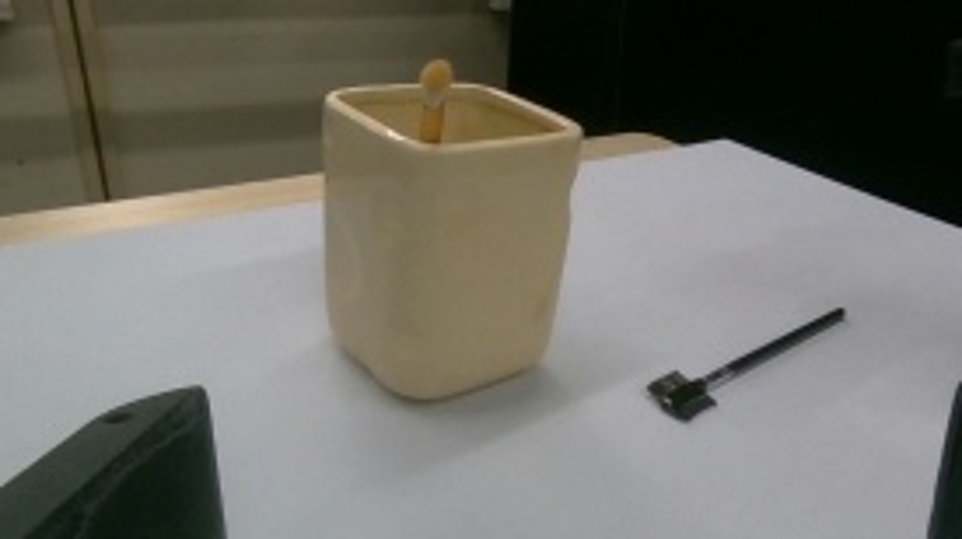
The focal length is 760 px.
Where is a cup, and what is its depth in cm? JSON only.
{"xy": [446, 211], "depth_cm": 26.3}
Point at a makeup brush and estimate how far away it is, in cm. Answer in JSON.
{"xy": [435, 78], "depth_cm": 23.2}
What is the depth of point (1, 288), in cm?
35.7
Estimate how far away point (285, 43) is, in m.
1.518
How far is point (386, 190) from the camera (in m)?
0.266
